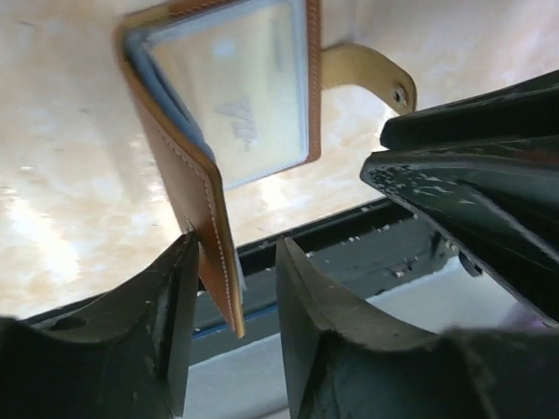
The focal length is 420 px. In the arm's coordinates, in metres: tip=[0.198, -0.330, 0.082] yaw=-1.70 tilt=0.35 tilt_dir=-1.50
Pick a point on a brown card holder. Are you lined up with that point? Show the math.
Brown card holder: pixel (353, 64)
Spot straight below the gripper: (234, 248)
Offset right in the picture ≈ 0.078 m
Offset up in the picture ≈ 0.026 m
Picture right, in the arm's axes = (cos(yaw), sin(yaw)) = (cos(-1.70), sin(-1.70)) = (-0.129, -0.992)
Picture up, in the arm's axes = (-sin(yaw), cos(yaw)) = (0.992, -0.129)
Move = offset right × picture right + offset up × picture up = 0.078 × (-0.129, -0.992) + 0.026 × (0.992, -0.129) = (0.016, -0.081) m
Target = tip + move = (0.198, -0.330) + (0.016, -0.081) = (0.214, -0.411) m
Distance to move = √(0.016² + (-0.081)²) = 0.083 m
Lined up (within 0.02 m)? 0.083 ≥ 0.02, so no
